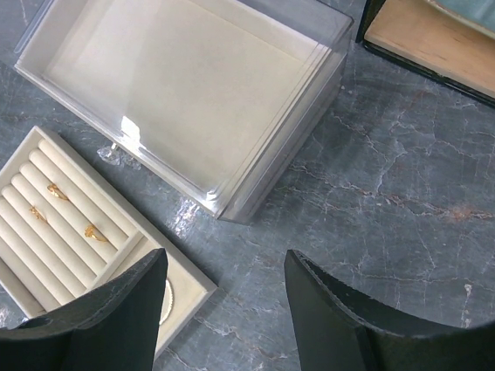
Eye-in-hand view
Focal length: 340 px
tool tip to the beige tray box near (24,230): 26.6 centimeters
